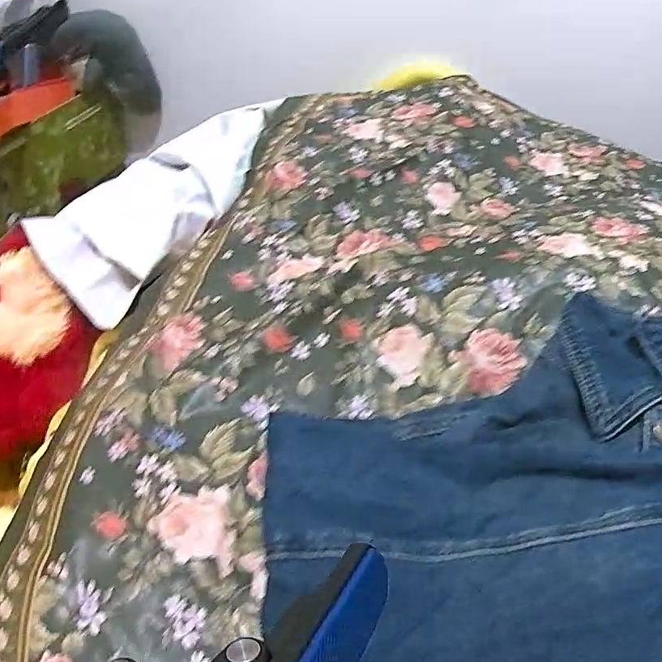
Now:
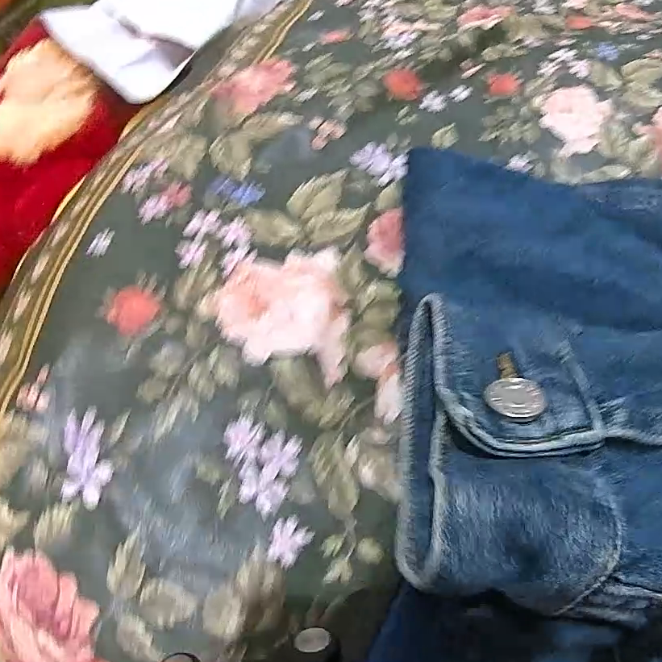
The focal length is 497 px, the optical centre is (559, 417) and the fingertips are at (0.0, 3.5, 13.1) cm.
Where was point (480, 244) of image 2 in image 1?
[305, 487]
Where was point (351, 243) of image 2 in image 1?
[237, 481]
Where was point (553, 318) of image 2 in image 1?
[352, 534]
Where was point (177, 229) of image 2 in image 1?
[132, 469]
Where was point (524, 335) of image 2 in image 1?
[332, 549]
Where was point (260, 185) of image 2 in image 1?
[182, 433]
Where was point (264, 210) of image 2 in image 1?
[184, 455]
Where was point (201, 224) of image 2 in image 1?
[146, 465]
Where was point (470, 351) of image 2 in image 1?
[296, 563]
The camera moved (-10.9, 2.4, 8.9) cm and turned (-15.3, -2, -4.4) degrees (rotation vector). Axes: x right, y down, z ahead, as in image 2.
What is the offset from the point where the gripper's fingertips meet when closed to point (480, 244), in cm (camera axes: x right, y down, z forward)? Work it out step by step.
Match in image 1: (305, 487)
Lens distortion: too large to triangulate
Depth ~ 17.7 cm
Right of the camera ~ -3.0 cm
Down from the camera ~ -6.5 cm
From the fingertips = (right, down, depth) - fingertips = (-3.0, -6.5, 17.7) - (0.0, 3.5, 13.1) = (-3.0, -10.0, 4.6) cm
Would the fingertips close on that exact spot? no
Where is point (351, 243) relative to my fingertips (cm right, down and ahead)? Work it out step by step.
Match in image 1: (237, 481)
Lens distortion: too large to triangulate
Depth ~ 18.5 cm
Right of the camera ~ -8.6 cm
Down from the camera ~ -7.2 cm
From the fingertips = (right, down, depth) - fingertips = (-8.6, -7.2, 18.5) - (0.0, 3.5, 13.1) = (-8.6, -10.7, 5.4) cm
Would the fingertips close on that exact spot? no
